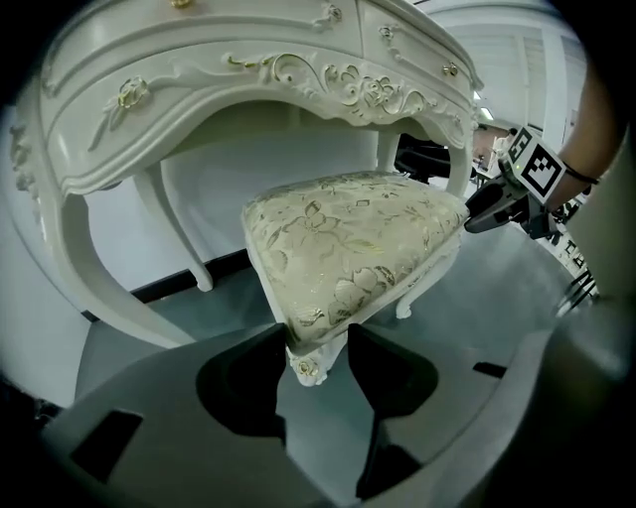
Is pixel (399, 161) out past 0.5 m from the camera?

yes

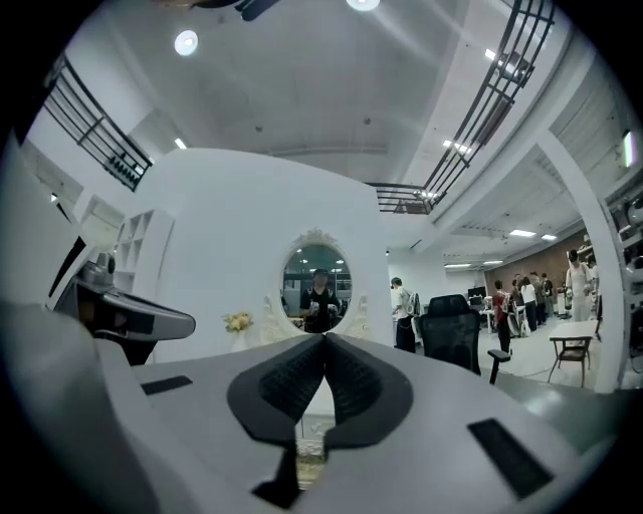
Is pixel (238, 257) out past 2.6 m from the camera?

no

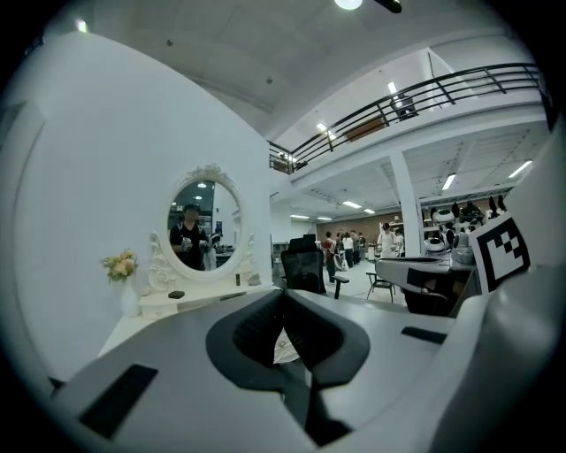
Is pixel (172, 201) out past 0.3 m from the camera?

yes

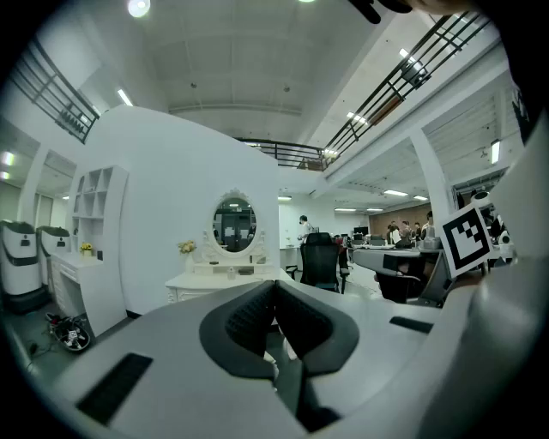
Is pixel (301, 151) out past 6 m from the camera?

no

